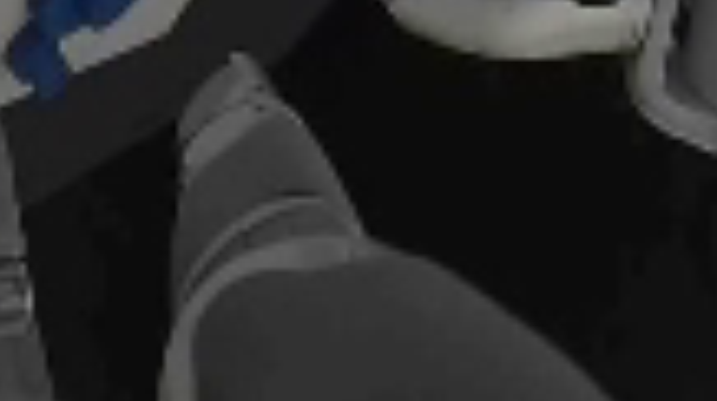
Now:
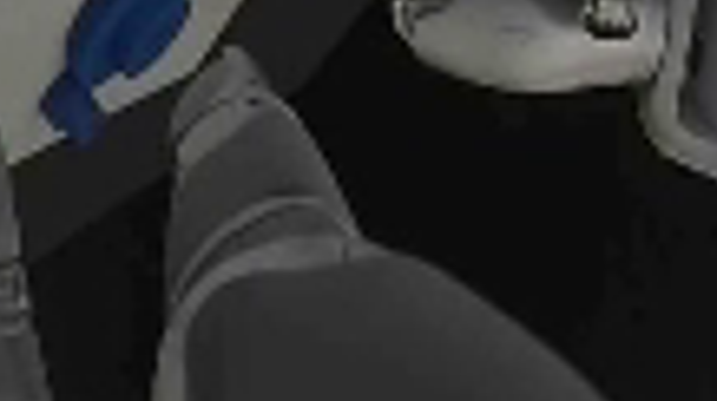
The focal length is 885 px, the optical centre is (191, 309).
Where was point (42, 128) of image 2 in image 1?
[8, 80]
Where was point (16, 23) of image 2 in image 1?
out of view
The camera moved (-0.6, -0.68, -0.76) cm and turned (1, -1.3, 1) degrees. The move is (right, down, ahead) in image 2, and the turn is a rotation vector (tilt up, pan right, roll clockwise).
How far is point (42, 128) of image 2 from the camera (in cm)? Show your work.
In image 1: (8, 80)
Lens distortion: too large to triangulate
Depth by eye ≈ 35.8 cm
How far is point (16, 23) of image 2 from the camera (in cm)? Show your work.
In image 1: out of view, so can't triangulate
Depth by eye ≈ 27.4 cm
